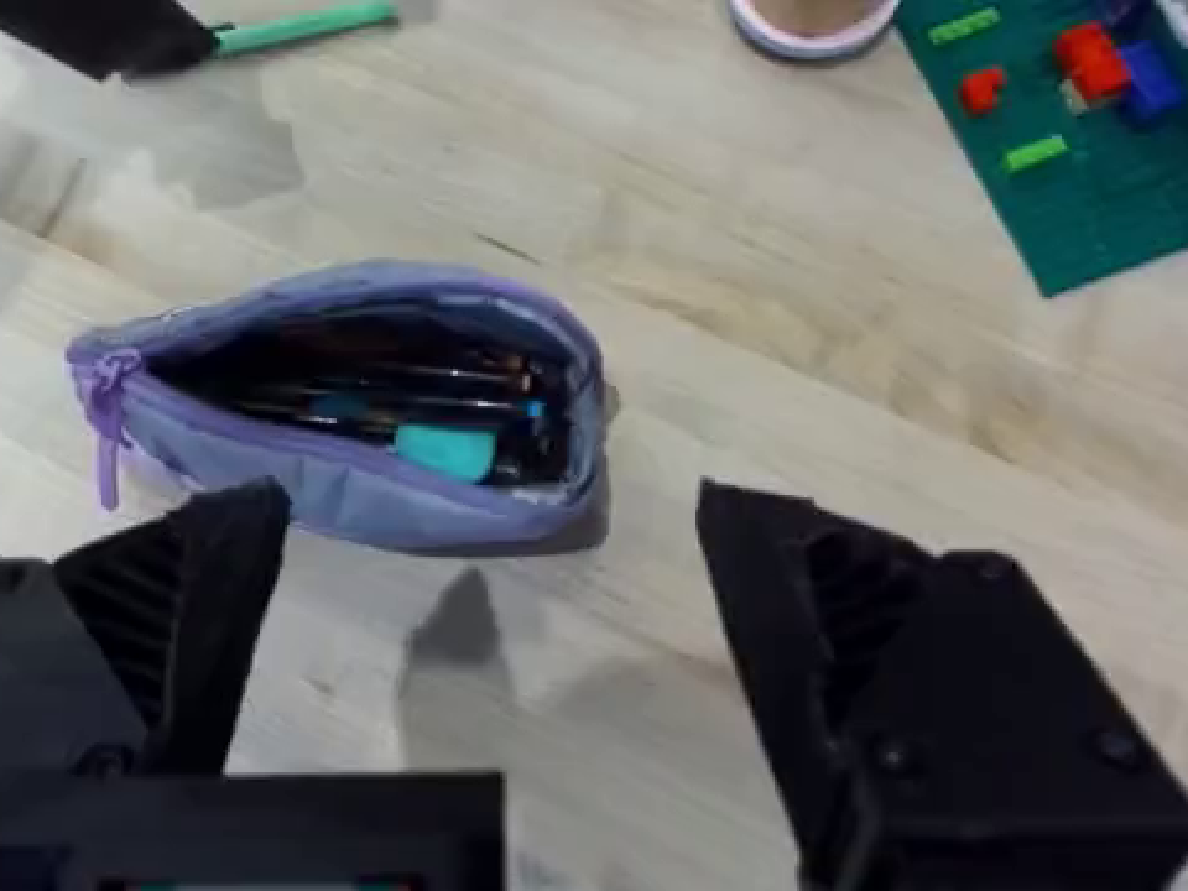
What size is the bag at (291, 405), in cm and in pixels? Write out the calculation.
True span ≈ 19.0 cm
Opposite edges: (85, 405), (602, 405)
Span in the image = 602 − 85 = 517 px
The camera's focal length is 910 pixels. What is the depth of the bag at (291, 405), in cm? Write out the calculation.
Depth = focal length × true span ÷ span in the image = 910 × 19.0 ÷ 517 = 33.4 cm
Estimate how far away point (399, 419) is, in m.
0.375
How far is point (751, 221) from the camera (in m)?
0.412
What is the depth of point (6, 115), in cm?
46.6
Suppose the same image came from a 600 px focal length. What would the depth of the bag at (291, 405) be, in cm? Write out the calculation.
Depth = focal length × true span ÷ span in the image = 600 × 19.0 ÷ 517 = 22.1 cm
